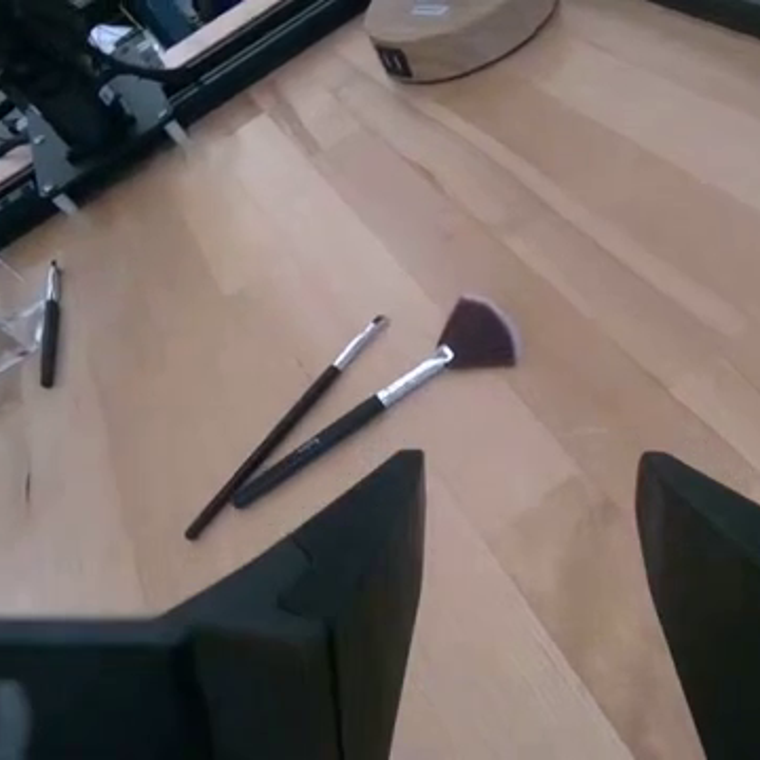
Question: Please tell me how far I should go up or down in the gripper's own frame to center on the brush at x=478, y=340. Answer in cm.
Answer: Down: 4.0 cm

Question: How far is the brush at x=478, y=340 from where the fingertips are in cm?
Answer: Around 22.2 cm

